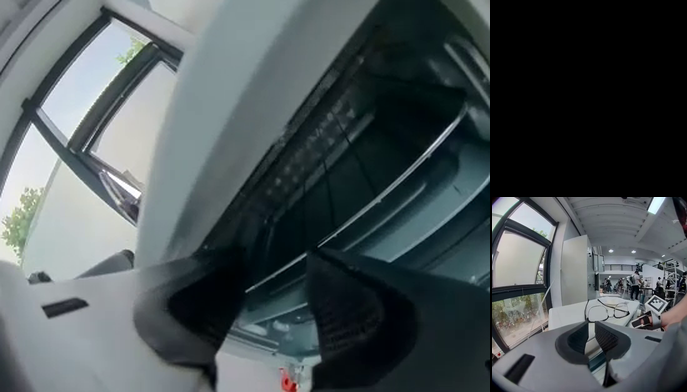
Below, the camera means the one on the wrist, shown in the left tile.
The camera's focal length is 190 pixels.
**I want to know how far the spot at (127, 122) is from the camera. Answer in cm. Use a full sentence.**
The distance from the camera to the spot at (127, 122) is 108.3 cm.

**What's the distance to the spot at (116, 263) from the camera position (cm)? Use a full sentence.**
The camera sees the spot at (116, 263) at a depth of 16.3 cm.

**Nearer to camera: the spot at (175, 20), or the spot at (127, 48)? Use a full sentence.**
Out of the spot at (175, 20) and the spot at (127, 48), closest to the camera is the spot at (175, 20).

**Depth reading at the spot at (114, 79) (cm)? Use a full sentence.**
From where the picture was taken, the spot at (114, 79) is about 95.5 cm away.

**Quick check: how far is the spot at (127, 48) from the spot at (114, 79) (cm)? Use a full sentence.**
As the crow flies, the spot at (127, 48) to the spot at (114, 79) is 38.6 cm.

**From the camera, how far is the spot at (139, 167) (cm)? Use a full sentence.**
The range from the camera to the spot at (139, 167) is 117.5 cm.

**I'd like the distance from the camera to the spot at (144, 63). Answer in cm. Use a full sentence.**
Seen from the camera, the spot at (144, 63) lies at a depth of 97.2 cm.

